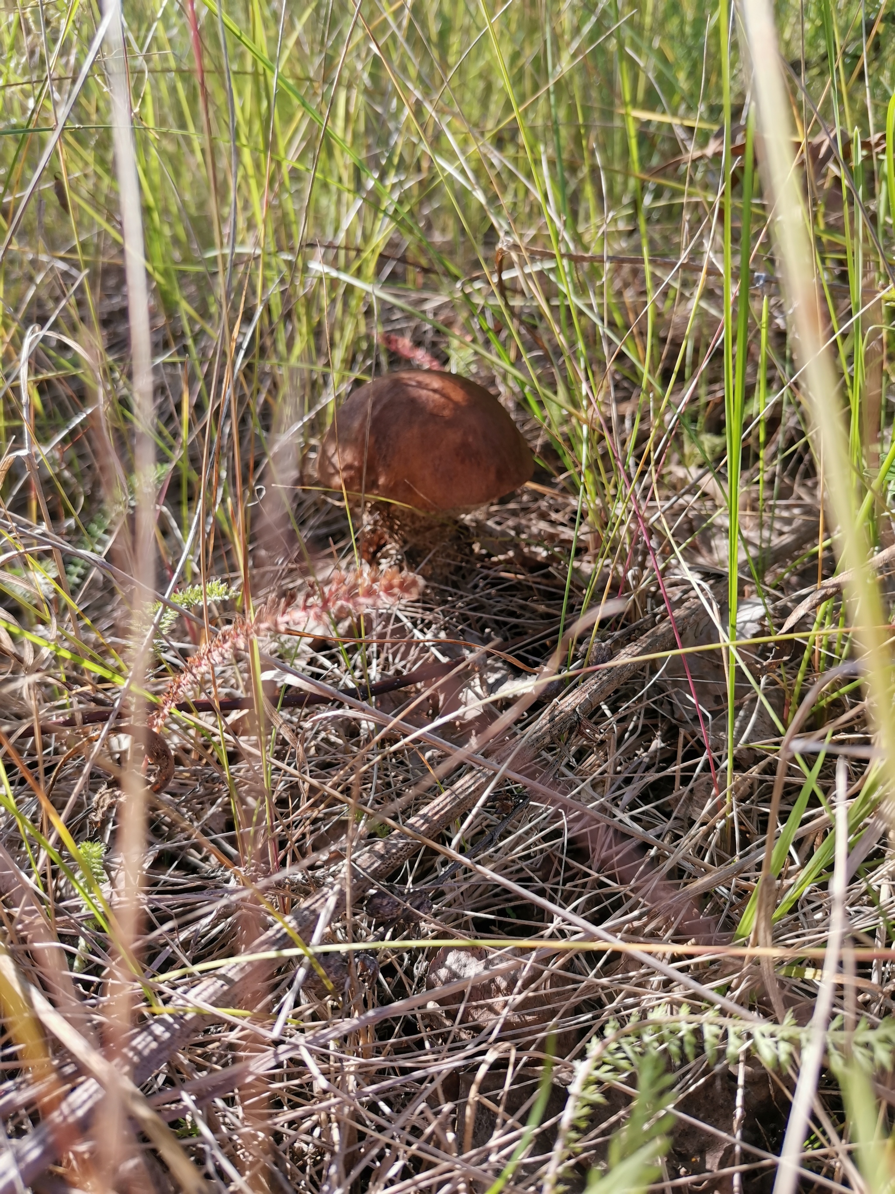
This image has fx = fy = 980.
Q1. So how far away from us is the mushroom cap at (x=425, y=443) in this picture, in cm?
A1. It's 37.4 cm away.

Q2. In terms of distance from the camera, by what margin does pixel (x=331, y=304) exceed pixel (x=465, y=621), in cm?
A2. Pixel (x=331, y=304) is farther by 7.2 cm.

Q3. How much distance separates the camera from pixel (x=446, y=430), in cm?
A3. Depth: 37.5 cm.

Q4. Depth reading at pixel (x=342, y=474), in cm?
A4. I'd say 38.4 cm.

